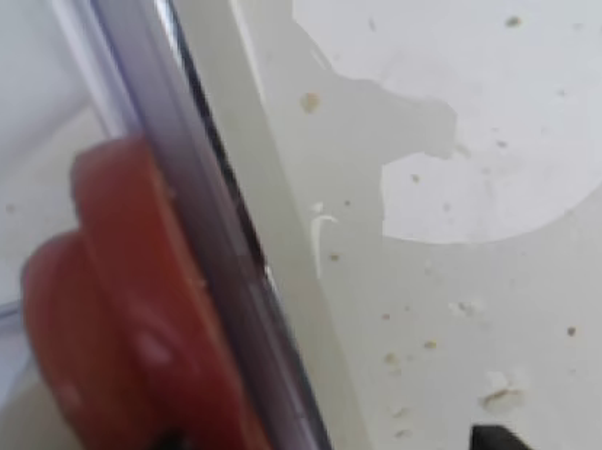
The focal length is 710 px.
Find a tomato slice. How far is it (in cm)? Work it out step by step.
Position in the image: (151, 282)
Endpoints: (155, 394), (233, 362)
Span in the image = √((233 - 155)² + (394 - 362)²) = 84 px
Physical span ≈ 1.2 cm
Distance = focal length · physical span / span in the image = 710 · 1.2 / 84 = 10.1 cm
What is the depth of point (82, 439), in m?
0.11
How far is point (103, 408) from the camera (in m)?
0.11
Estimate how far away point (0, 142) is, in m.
0.15
